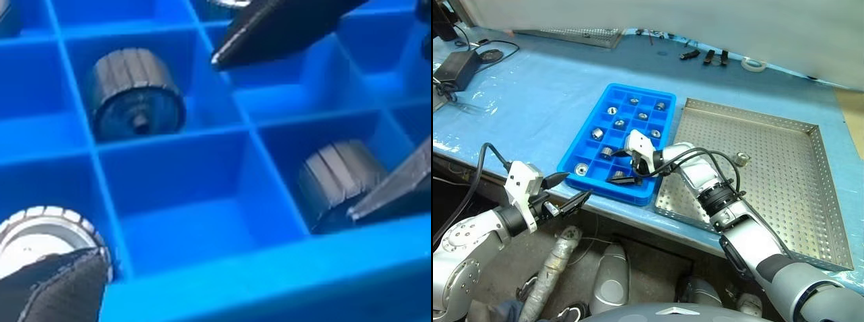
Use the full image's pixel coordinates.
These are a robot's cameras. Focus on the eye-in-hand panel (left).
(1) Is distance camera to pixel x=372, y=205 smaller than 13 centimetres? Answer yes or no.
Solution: no
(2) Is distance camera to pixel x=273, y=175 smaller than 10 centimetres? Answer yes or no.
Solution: no
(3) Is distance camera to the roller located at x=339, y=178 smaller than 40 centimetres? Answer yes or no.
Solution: yes
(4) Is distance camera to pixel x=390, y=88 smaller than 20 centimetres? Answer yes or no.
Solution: no
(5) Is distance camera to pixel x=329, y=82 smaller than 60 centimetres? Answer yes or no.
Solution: yes
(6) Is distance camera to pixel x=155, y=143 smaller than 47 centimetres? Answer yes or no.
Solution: yes
